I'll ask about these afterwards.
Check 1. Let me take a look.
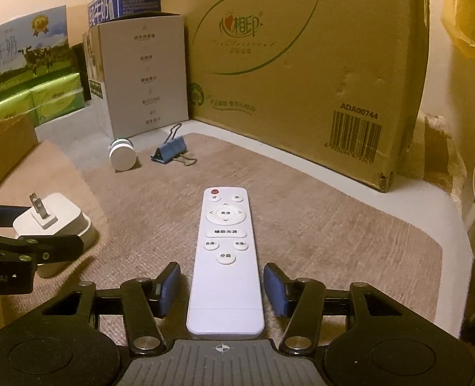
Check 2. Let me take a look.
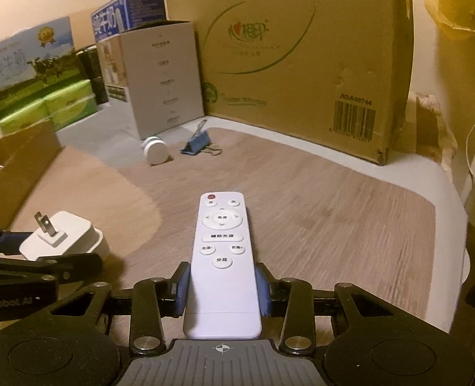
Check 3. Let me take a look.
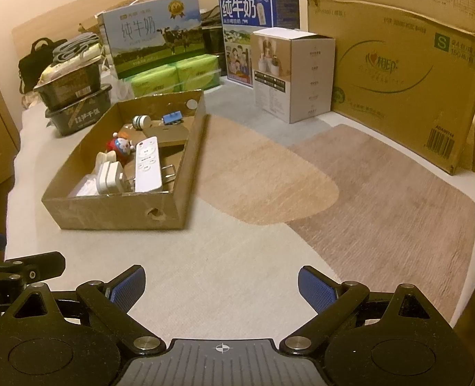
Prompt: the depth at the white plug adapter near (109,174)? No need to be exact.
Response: about 0.32 metres

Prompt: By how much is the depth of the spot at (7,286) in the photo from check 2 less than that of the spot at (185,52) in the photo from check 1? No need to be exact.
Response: 0.29 metres

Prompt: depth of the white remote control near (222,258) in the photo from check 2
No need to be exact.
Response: about 0.14 metres

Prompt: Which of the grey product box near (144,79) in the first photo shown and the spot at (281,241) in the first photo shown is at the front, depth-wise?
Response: the spot at (281,241) in the first photo shown

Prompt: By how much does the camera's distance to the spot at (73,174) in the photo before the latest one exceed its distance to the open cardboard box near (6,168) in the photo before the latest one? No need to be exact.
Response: about 0.08 metres

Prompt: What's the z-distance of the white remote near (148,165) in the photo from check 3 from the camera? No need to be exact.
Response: about 0.35 metres

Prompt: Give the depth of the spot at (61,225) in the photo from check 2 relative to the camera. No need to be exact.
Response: about 0.16 metres

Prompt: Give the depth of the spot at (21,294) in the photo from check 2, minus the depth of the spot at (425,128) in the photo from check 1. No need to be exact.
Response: -0.38 metres

